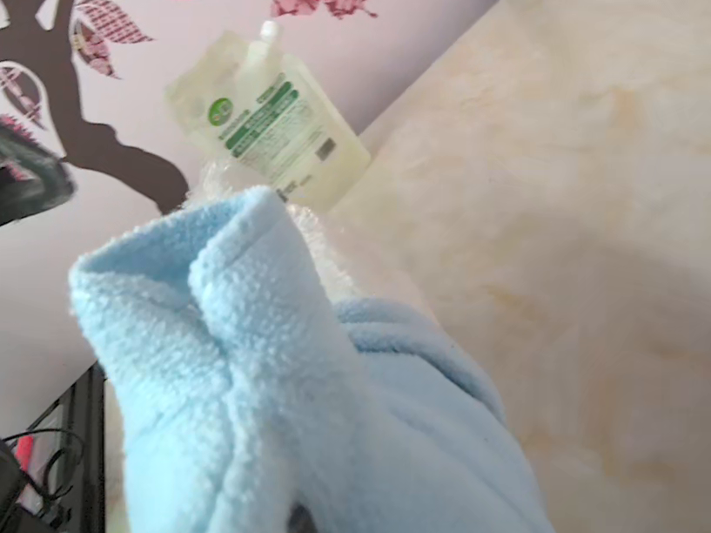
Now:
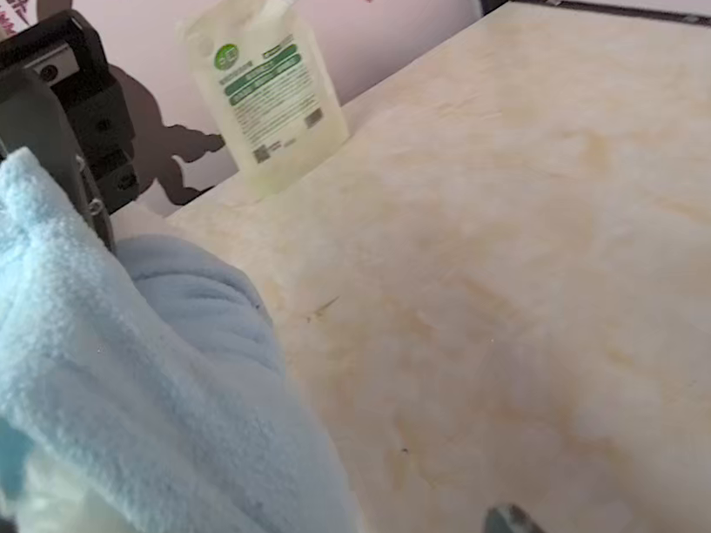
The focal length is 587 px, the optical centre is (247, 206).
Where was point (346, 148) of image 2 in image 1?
[369, 171]
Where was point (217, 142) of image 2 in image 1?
hidden
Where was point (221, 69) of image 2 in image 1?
[217, 124]
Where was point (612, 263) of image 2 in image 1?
[651, 235]
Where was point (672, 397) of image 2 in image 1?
out of view
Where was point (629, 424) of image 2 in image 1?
[683, 432]
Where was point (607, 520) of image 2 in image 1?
out of view
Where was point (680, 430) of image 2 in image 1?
out of view
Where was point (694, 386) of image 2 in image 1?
out of view
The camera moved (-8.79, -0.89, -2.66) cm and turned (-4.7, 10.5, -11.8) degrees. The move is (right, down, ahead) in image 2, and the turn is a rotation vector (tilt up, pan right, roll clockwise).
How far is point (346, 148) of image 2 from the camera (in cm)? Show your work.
In image 1: (369, 171)
Lens distortion: small
Corrected for the turn = (369, 171) rotated by (4.7, -10.5, 11.8) degrees = (270, 138)
Shift in x = 270 - 346 = -76 px
Pixels from centre = 270 - 247 = 23 px
Depth = (focal length * move right - pixels from centre * move ahead) / shift = (587 * (-8.79) - 23 * (-2.66)) / (-76) = (-5159.73 - (-61.18)) / (-76) = -5098.55 / (-76) = 67.1 cm
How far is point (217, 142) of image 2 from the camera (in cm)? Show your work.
In image 1: hidden, so can't triangulate
Depth by eye ~ 79.0 cm
